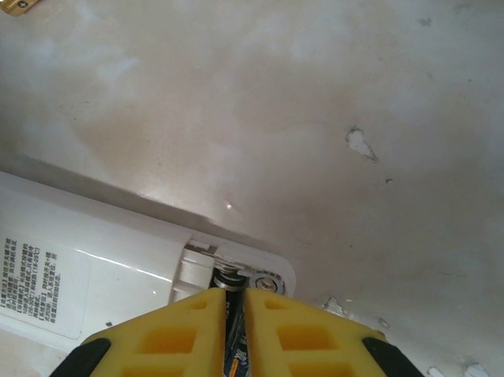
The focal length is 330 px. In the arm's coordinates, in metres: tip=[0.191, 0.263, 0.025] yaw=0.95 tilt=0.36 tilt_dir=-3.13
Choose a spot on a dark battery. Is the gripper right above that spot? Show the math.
Dark battery: pixel (234, 331)
Where the gripper would land: (242, 293)
Offset right in the image ≈ -0.002 m
Offset up in the image ≈ -0.013 m
Image right, in the arm's axes = (cos(yaw), sin(yaw)) = (cos(0.95), sin(0.95)) = (0.582, 0.813)
Image up, in the arm's axes = (-sin(yaw), cos(yaw)) = (-0.813, 0.582)
Move = offset right × image right + offset up × image up = -0.002 × (0.582, 0.813) + (-0.013) × (-0.813, 0.582) = (0.009, -0.009) m
Target = tip + move = (0.191, 0.263) + (0.009, -0.009) = (0.200, 0.254) m
Distance to move = √(0.009² + (-0.009)²) = 0.013 m
Lined up (within 0.02 m)? 0.013 < 0.02, so yes
